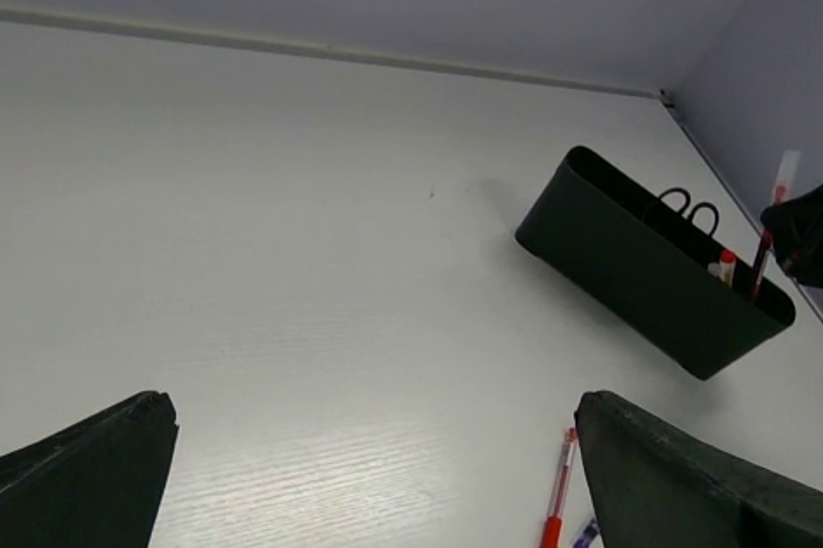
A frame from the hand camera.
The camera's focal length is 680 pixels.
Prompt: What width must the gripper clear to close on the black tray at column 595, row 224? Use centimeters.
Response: 10.2

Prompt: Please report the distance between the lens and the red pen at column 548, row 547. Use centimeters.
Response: 47.1

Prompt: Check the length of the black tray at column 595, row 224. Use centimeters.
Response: 22.8

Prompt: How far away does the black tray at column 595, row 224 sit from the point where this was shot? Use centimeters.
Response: 59.9

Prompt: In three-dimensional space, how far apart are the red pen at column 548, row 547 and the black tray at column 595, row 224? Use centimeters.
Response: 28.3

